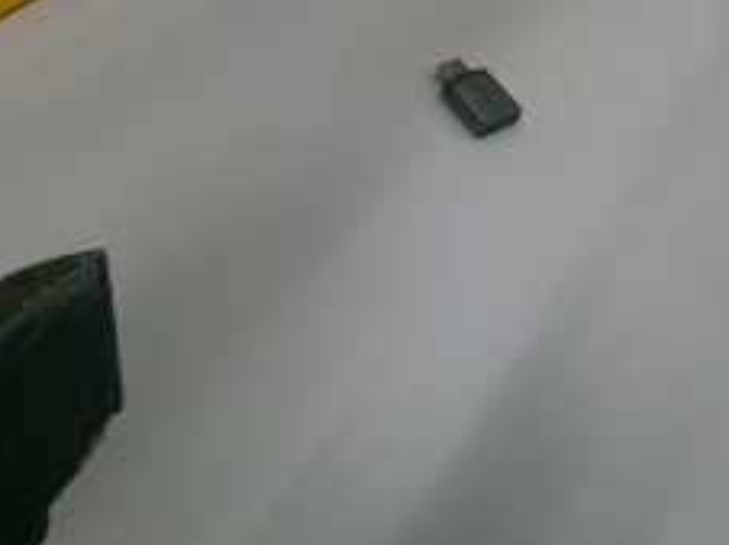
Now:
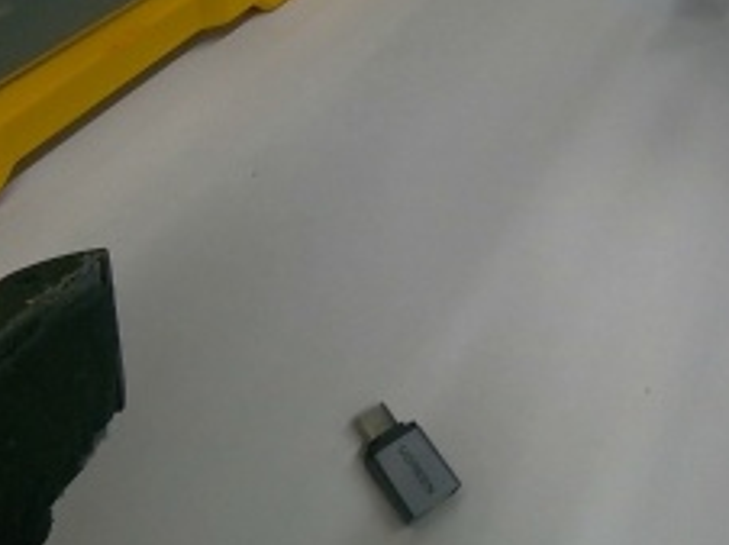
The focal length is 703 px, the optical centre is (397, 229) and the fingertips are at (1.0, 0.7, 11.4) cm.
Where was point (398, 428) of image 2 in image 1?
[469, 73]
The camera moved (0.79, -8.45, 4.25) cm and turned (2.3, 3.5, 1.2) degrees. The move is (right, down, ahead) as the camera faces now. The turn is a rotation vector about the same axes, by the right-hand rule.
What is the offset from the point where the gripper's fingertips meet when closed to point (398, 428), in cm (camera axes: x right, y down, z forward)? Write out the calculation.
Match in image 1: (469, 73)
Lens distortion: small
Corrected for the turn = (469, 73) rotated by (-2.3, -3.5, -1.2) degrees = (422, 102)
Disparity in y = 102 - 428 = -326 px
Pixels from centre = 102 - 229 = -127 px
Depth = (focal length · move down - pixels from centre · move ahead) / disparity = (703 · (-8.45) - (-127) · 4.25) / (-326) = (-5940.35 - (-539.75)) / (-326) = -5400.6 / (-326) = 16.6 cm
Right of the camera = (x - centre x) · depth / focal length = (398 - 397) · 16.6 / 703 = 0.0 cm
Down from the camera = (y - centre y) · depth / focal length = (428 - 229) · 16.6 / 703 = 4.7 cm
From the fingertips = (right, down, depth) - fingertips = (0.0, 4.7, 16.6) - (1.0, 0.7, 11.4) = (-1.0, 4.0, 5.2) cm
Would the fingertips close on that exact spot? no
